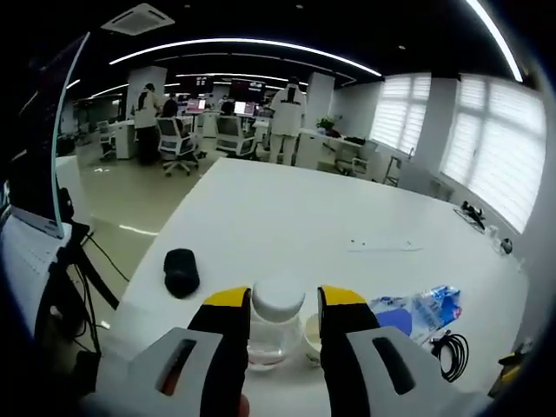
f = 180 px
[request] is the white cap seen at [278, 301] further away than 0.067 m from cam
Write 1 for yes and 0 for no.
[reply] 1
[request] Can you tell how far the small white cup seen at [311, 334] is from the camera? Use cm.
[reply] Approximately 15.9 cm.
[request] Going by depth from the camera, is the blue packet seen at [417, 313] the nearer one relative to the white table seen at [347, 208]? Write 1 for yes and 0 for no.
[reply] 1
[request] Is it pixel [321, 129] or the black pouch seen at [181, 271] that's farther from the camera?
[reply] Pixel [321, 129].
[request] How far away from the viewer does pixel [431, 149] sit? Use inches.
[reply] Approximately 88.5 in.
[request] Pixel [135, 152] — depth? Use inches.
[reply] Approximately 97.4 in.
